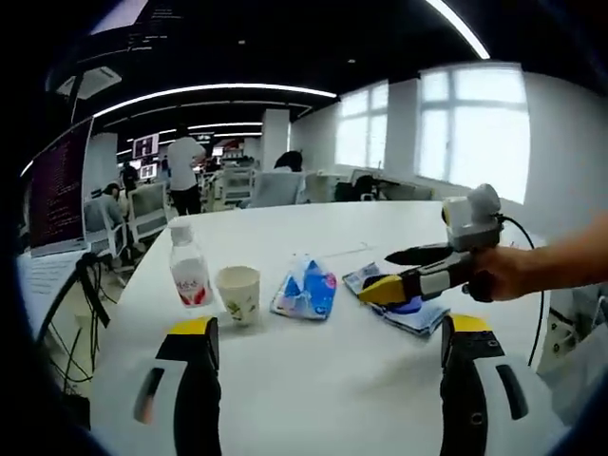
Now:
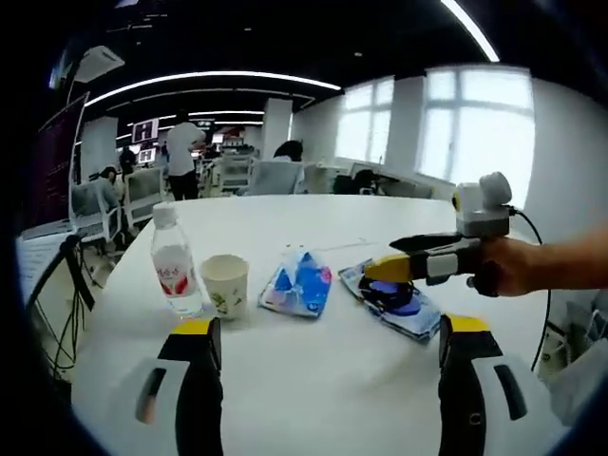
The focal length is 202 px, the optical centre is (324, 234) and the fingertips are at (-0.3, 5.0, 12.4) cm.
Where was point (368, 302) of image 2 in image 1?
[371, 303]
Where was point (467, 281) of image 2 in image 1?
[462, 288]
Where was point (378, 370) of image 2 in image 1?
[381, 369]
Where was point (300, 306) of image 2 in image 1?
[309, 309]
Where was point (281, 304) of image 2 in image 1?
[292, 309]
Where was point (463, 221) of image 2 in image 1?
[453, 235]
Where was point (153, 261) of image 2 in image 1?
[172, 275]
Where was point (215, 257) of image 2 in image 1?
[228, 268]
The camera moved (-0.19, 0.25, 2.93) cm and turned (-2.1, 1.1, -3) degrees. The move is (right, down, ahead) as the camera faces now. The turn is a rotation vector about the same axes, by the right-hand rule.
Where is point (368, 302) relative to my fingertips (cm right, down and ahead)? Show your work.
In image 1: (371, 303)
Lens distortion: small
With the camera's turn undone = (371, 303) rotated by (2.1, -1.1, 3) degrees = (363, 297)
Disparity in x = 363 - 368 = -5 px, too small to triangulate
Estimated depth ≈ 32.5 cm
Right of the camera ≈ 7.4 cm
Down from the camera ≈ 11.6 cm
Offset = (right, down, depth) - fingertips = (7.4, 11.6, 32.5) - (-0.3, 5.0, 12.4) = (7.7, 6.6, 20.1) cm
Between the fingers? no
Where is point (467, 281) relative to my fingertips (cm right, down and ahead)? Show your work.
In image 1: (462, 288)
Lens distortion: too large to triangulate
Estimated depth ≈ 23.1 cm
Right of the camera ≈ 20.6 cm
Down from the camera ≈ 6.8 cm
Offset = (right, down, depth) - fingertips = (20.6, 6.8, 23.1) - (-0.3, 5.0, 12.4) = (20.9, 1.8, 10.7) cm
Between the fingers? no
